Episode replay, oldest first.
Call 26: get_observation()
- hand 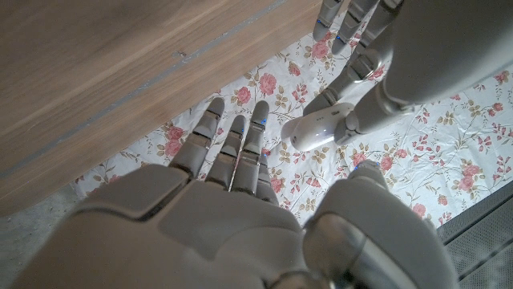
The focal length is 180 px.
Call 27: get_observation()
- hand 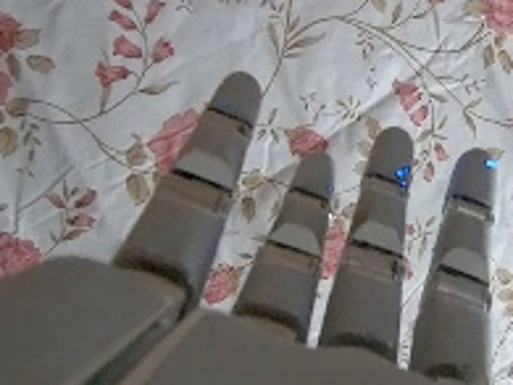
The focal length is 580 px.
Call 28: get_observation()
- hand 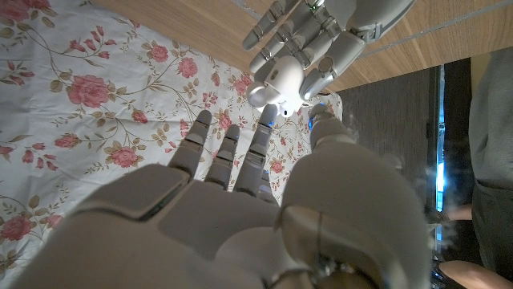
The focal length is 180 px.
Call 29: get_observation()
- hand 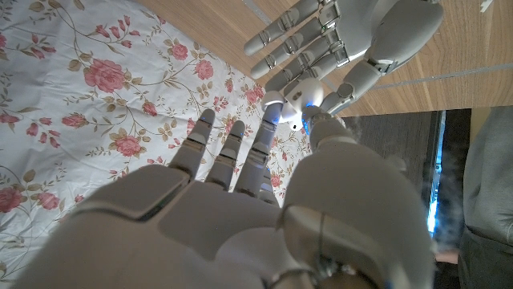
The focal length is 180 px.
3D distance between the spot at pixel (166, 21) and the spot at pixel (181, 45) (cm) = 7
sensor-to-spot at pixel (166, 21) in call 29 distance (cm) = 54
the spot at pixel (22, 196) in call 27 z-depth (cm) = 65
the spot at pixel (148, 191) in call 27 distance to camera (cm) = 65
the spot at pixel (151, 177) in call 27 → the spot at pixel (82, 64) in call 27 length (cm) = 12
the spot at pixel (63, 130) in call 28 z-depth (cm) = 45
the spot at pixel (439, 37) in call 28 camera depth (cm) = 46
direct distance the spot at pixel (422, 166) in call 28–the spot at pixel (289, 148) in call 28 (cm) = 127
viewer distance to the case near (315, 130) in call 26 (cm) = 14
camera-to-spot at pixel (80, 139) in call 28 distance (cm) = 47
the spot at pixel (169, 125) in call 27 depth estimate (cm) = 65
